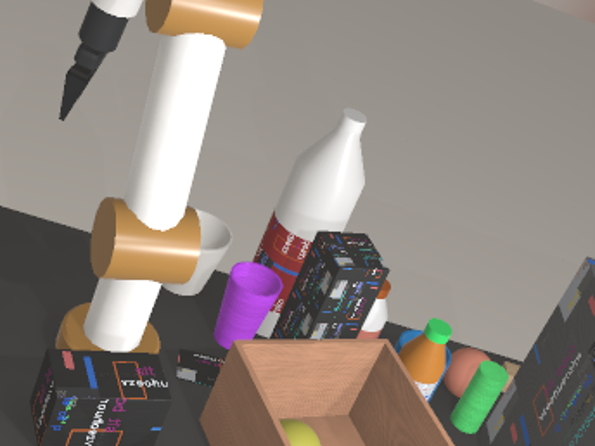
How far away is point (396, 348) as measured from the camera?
141.5cm

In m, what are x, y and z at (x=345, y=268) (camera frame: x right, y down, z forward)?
(0.053, 0.051, 1.274)

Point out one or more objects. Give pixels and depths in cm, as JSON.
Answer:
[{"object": "box", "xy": [99, 400], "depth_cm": 115.2}, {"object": "cup", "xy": [244, 305], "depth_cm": 136.1}, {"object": "bottle", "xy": [312, 204], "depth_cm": 134.7}, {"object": "cylinder", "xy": [479, 396], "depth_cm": 140.6}]

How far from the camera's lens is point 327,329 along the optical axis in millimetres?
1328

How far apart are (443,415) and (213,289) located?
1.103 feet

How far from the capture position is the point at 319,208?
1348 millimetres

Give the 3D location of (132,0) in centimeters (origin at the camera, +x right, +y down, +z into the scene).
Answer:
(-20.6, -27.8, 144.2)

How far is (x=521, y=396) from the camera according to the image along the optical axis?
1342mm

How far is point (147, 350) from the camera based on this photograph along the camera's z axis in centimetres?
130.0

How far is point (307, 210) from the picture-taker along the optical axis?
1353mm

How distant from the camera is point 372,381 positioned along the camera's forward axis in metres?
1.34

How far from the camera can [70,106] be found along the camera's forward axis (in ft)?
4.99
